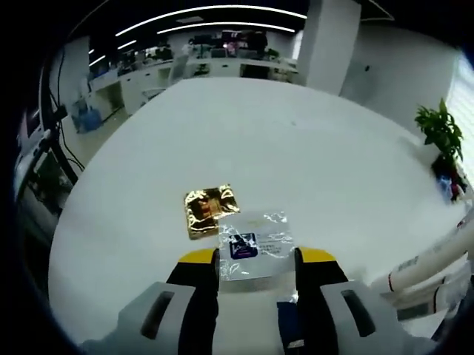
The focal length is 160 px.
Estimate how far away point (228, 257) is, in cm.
11.1
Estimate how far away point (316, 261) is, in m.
0.082
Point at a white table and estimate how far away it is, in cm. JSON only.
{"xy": [296, 148], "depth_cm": 28.9}
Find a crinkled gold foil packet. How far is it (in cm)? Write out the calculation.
Pixel: (209, 210)
Edge pixels: (185, 216), (238, 206)
Size in the image = sqrt((238 - 185)^2 + (216 - 206)^2) = 54 px
Real size: about 6.5 cm
Distance from the camera = focal length * real size / size in the image = 160 * 6.5 / 54 = 19.3 cm
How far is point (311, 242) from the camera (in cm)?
16.3
